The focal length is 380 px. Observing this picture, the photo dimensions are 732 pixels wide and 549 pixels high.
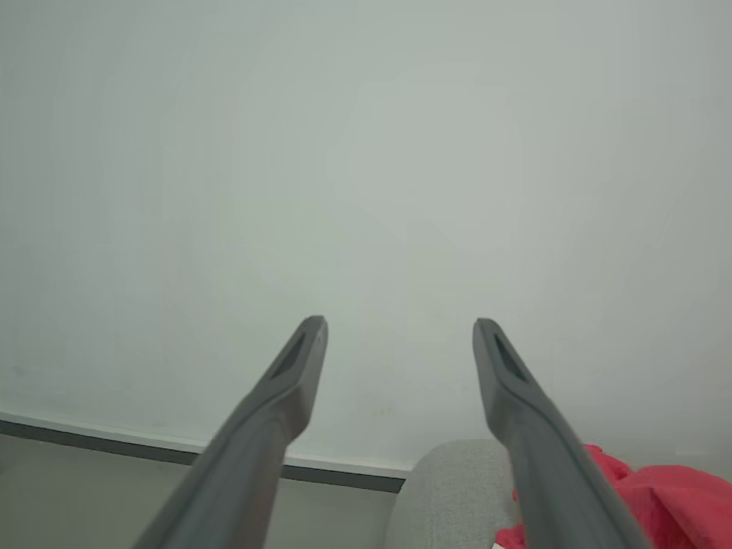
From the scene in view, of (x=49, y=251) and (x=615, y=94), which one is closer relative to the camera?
(x=615, y=94)

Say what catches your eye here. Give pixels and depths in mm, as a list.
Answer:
- rounded grey seat (445,488): 412 mm
- pale wall (407,152): 624 mm

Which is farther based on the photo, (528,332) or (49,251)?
(49,251)

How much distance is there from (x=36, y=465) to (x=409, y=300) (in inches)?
35.24

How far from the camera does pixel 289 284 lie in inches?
28.19

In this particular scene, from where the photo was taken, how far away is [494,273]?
0.648 metres

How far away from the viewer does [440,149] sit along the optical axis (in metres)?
0.614

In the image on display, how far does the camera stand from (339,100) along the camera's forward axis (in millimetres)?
622

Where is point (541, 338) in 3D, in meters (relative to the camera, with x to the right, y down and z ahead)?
(0.327, 0.119, 0.662)

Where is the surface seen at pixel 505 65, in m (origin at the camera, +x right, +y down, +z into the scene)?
(0.212, -0.317, 0.567)

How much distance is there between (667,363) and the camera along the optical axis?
2.072 ft

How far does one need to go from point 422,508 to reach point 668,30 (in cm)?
74.5

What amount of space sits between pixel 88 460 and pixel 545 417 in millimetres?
1096

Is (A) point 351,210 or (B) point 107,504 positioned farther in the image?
(B) point 107,504

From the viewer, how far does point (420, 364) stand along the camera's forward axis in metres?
0.715

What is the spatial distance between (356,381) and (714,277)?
0.683 m

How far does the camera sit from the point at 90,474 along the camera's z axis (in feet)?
2.676

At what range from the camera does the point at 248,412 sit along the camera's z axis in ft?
0.250
